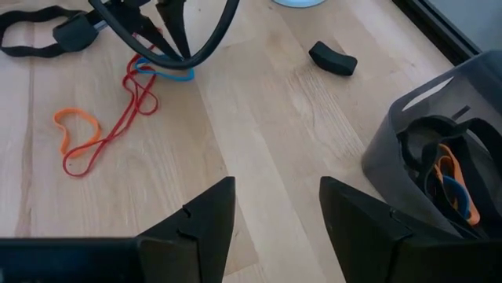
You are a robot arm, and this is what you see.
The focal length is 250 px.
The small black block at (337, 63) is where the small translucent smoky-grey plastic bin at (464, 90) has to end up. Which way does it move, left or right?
left

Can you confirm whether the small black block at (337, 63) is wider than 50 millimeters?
no

